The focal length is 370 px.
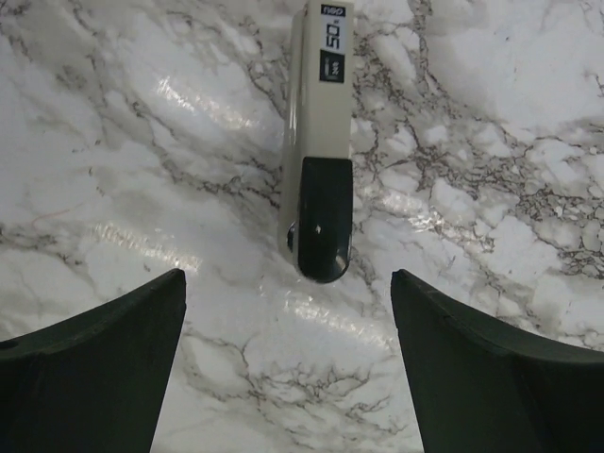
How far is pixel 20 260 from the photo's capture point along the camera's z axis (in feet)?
0.729

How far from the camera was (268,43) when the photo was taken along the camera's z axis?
0.215 meters

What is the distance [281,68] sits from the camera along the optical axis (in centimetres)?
21.8

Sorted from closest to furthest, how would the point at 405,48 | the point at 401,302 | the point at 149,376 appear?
the point at 149,376 → the point at 401,302 → the point at 405,48

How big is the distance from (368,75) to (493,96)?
8.6 centimetres

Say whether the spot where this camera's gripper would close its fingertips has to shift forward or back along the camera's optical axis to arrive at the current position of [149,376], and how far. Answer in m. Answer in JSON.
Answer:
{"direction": "back", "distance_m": 0.038}

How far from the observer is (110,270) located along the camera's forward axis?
231 mm

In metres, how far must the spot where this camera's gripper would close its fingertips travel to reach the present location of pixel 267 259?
0.095

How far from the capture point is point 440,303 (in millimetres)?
104

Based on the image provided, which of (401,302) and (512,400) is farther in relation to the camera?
(401,302)

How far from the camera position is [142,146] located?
0.714 feet

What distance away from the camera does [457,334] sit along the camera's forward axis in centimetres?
8.6

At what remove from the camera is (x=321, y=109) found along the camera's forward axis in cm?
18.4

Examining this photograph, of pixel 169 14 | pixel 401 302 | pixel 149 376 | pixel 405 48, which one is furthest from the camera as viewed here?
pixel 405 48

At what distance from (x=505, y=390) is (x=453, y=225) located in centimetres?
20.4

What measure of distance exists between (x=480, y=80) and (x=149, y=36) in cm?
20.4

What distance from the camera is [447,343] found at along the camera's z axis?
0.091 meters

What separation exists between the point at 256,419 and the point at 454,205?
208mm

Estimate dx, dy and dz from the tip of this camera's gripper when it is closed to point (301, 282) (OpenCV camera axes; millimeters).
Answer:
(4, 16, 100)

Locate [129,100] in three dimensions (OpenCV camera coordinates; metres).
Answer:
(-0.101, -0.075, 0.211)

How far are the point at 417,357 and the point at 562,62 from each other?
23.9cm

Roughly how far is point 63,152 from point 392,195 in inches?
7.95

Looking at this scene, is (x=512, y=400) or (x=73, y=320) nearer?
(x=512, y=400)

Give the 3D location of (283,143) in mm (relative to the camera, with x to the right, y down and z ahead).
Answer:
(-13, -54, 229)

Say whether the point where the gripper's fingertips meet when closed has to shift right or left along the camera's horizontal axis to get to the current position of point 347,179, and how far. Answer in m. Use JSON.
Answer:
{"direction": "right", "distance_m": 0.028}

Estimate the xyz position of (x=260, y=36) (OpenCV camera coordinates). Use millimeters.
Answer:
(-26, -113, 213)

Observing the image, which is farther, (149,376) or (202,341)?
(202,341)
